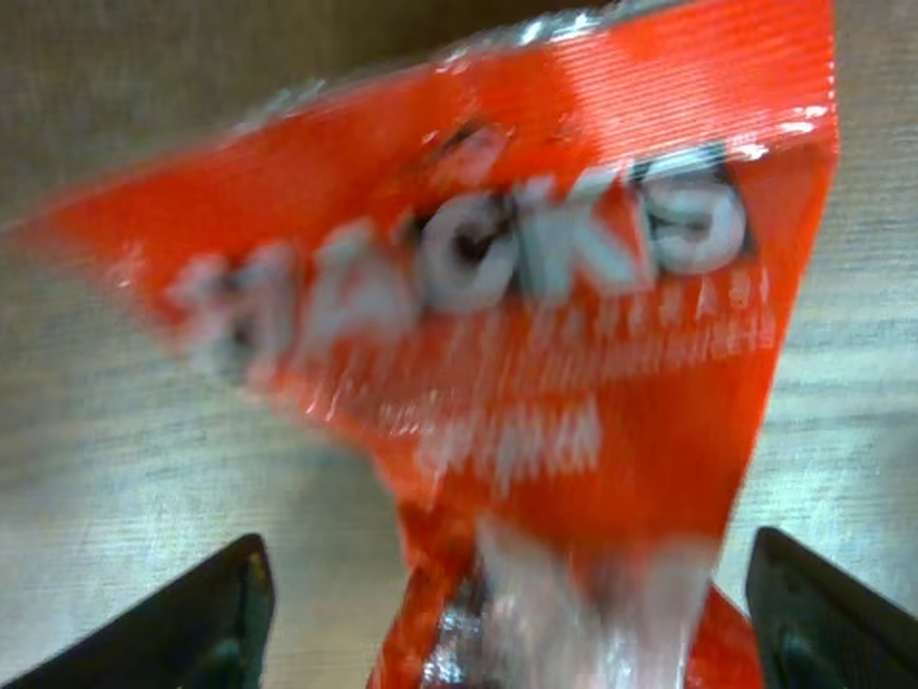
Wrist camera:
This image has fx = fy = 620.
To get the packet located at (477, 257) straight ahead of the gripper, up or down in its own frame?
Up
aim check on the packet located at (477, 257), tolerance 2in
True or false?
True
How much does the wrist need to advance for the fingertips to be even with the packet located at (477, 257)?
Approx. 0.027m
